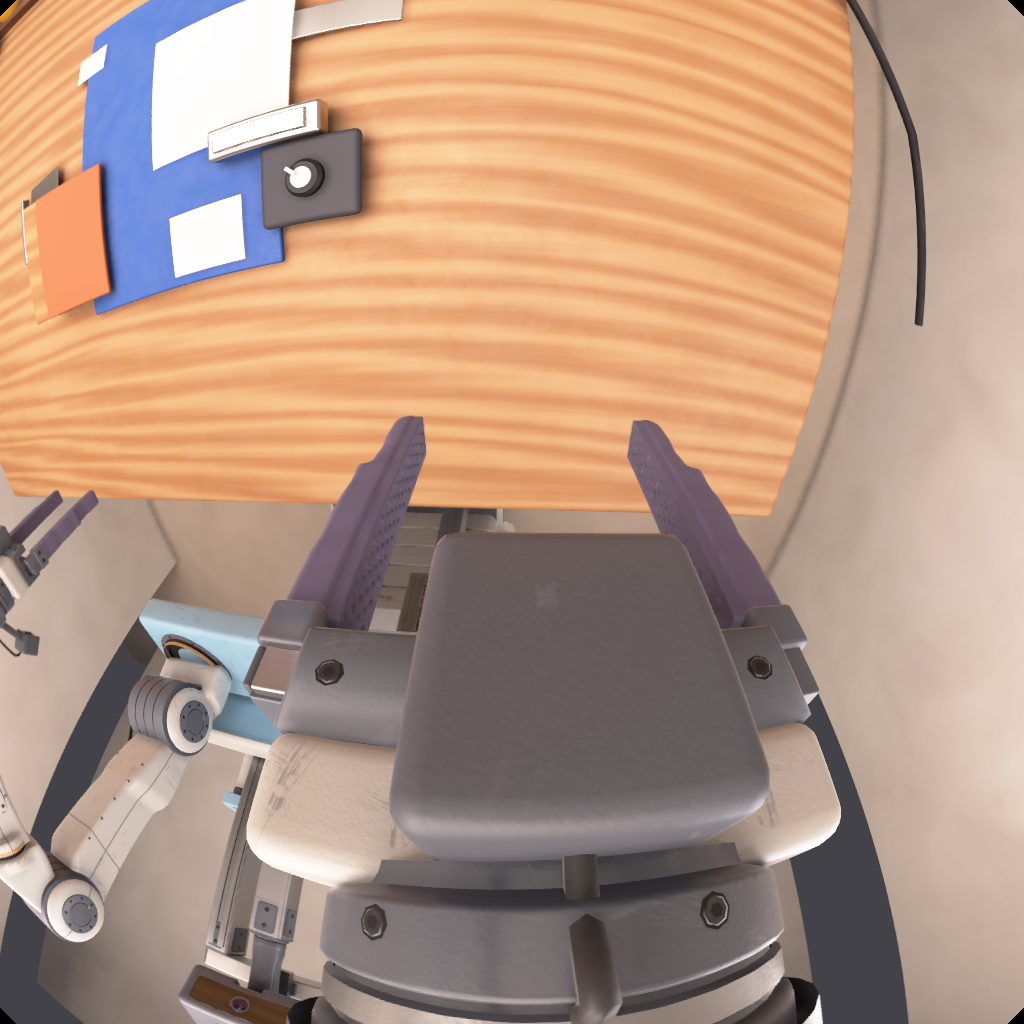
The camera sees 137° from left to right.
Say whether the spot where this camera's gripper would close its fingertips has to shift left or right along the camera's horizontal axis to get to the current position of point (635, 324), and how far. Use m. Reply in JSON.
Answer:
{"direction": "right", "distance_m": 0.147}

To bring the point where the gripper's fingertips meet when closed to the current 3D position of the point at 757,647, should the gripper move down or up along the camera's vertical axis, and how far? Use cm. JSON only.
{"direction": "down", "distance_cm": 5.3}

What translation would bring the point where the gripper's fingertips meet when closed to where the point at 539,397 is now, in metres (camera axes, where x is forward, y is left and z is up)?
(0.379, -0.029, 0.119)

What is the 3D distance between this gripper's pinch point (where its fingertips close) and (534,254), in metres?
0.383

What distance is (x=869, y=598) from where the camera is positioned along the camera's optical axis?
108.0cm

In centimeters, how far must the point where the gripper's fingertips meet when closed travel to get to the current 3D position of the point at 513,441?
42.2

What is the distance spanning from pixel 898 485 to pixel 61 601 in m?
2.984

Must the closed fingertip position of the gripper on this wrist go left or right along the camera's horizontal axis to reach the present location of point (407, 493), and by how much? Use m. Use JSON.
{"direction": "left", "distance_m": 0.040}

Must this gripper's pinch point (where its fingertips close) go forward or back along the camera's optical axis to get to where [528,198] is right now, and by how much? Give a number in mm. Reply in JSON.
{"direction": "forward", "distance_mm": 232}

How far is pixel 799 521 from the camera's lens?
5.025 ft

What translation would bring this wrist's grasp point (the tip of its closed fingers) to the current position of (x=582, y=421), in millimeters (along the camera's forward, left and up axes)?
(398, -88, 92)

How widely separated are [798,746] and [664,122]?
577 mm

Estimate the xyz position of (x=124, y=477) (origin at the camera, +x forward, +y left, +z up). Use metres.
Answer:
(0.609, 0.773, 0.069)

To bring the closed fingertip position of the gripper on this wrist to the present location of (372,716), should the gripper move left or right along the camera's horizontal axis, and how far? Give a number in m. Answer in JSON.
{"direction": "left", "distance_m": 0.026}

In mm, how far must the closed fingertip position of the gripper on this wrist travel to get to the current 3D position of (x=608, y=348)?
398

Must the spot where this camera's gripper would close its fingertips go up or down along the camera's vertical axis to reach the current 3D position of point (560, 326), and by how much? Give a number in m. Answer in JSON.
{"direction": "up", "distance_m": 0.197}

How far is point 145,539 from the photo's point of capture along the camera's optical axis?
151.0cm

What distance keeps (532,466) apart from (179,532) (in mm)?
1948

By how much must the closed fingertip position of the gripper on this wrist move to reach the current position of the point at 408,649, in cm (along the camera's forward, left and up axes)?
(-10.4, 2.2, -5.1)

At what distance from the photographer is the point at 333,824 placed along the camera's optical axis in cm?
3.9
